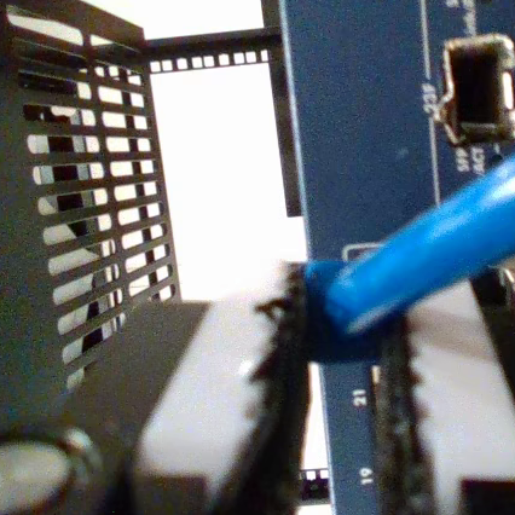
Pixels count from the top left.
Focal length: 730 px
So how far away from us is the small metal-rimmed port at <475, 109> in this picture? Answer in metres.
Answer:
0.117
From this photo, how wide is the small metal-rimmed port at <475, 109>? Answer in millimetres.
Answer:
11
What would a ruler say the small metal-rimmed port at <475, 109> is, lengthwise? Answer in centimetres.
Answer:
1.6
